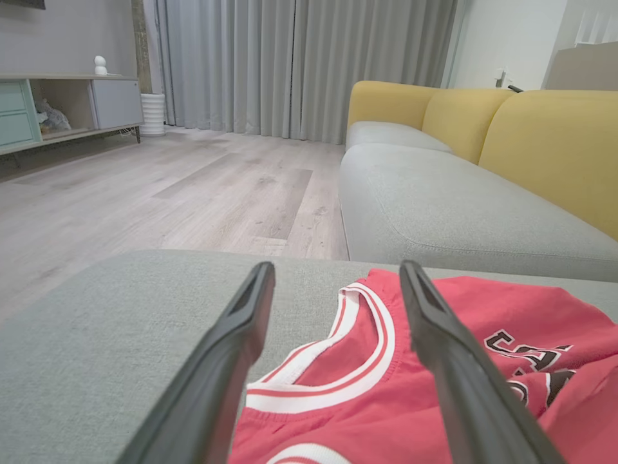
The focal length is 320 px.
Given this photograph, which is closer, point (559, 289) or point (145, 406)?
point (145, 406)

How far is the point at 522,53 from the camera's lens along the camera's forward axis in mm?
1741

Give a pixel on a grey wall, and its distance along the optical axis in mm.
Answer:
(51, 38), 2171 mm

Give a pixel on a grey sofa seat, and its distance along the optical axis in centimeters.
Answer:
(457, 212), 65.0 centimeters

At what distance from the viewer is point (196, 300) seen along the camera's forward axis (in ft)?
1.028

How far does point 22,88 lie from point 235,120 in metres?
2.103

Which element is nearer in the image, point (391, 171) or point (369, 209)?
point (369, 209)

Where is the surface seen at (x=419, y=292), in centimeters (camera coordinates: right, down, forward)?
(3.1, 1.7, 8.4)

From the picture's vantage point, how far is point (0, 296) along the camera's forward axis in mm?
854

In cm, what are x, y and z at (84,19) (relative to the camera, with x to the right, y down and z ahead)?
(-165.2, -157.1, 241.2)

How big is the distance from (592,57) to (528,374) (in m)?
1.705

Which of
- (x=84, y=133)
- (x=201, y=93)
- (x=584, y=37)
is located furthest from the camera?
(x=201, y=93)

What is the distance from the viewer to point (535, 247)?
570mm

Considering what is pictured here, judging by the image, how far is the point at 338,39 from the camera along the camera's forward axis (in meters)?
3.203

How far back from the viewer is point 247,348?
7.7 centimetres

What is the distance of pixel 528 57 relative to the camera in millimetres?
1670

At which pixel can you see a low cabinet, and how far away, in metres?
(19,109), 1.652 metres

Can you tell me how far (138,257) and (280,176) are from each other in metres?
1.766

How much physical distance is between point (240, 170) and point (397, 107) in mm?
1415

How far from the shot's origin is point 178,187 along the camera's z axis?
5.779 feet
